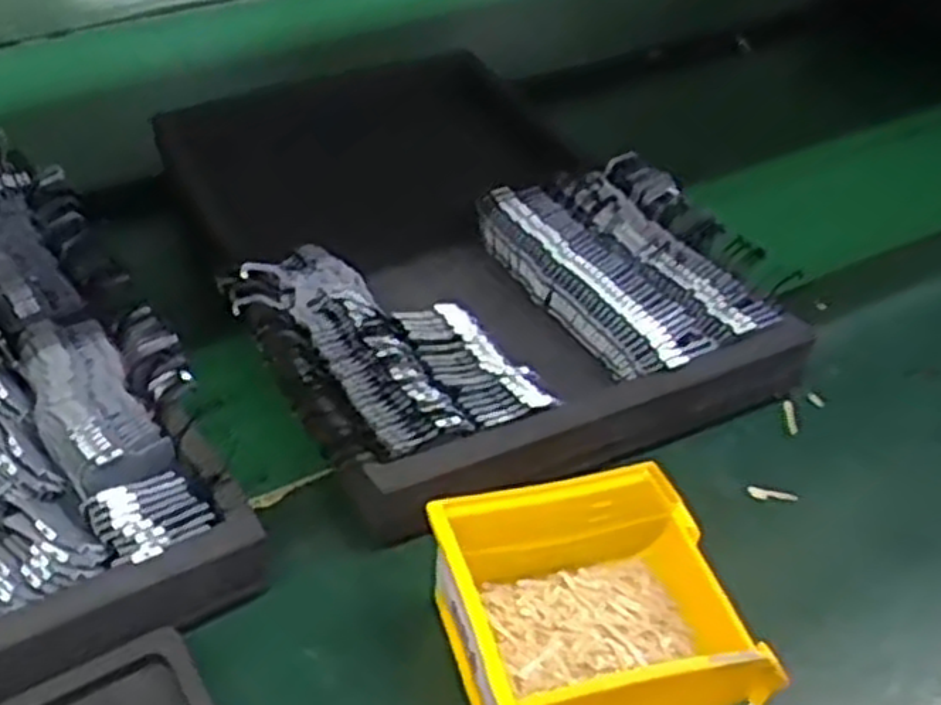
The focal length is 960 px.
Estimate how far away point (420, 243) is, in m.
0.615
